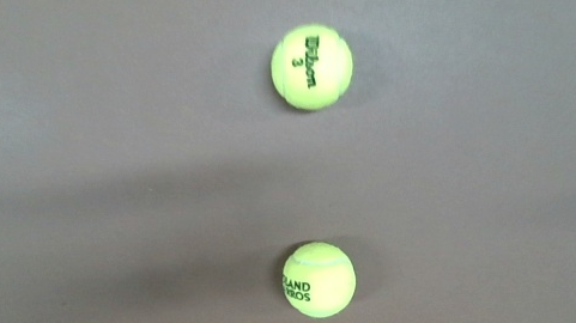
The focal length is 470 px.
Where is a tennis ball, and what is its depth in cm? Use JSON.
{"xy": [313, 58], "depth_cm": 36.0}
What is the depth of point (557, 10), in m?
0.404
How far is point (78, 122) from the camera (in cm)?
43.0
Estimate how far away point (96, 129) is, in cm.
43.1
